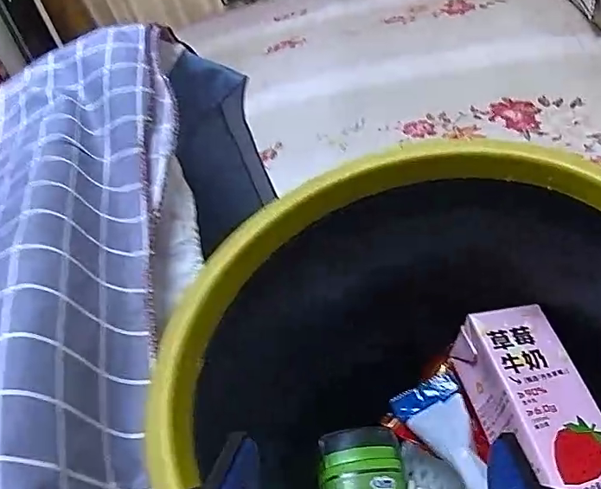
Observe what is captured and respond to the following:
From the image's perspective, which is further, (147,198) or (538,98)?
(538,98)

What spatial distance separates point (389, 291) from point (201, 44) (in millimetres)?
1994

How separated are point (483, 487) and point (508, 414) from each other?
4.0 centimetres

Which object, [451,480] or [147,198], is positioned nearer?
[451,480]

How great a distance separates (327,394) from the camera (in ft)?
0.963

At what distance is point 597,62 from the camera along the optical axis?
111.8cm

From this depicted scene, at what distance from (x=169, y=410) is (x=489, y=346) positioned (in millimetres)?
160

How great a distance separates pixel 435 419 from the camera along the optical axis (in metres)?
0.274

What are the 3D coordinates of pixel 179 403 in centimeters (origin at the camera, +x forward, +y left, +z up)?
(20.1, 4.9, -6.2)

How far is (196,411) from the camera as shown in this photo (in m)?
0.208

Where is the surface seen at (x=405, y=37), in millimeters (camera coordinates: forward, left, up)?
(1483, -295, 623)

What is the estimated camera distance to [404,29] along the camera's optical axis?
152.4 cm

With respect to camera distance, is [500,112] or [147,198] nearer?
[147,198]

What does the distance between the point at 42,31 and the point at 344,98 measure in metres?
1.622

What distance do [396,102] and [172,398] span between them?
44.42 inches

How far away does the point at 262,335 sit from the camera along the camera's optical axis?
256 mm

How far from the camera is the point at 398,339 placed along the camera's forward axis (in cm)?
30.0

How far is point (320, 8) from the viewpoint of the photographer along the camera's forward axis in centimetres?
188.6

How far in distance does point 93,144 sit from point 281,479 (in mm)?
236

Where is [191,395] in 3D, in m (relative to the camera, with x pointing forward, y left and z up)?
(0.209, 0.046, -0.060)

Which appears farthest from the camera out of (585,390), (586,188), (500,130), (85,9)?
(85,9)

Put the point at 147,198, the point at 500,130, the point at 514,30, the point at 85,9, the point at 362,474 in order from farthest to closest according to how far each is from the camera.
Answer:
the point at 85,9
the point at 514,30
the point at 500,130
the point at 147,198
the point at 362,474

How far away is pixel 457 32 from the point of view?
1.419m
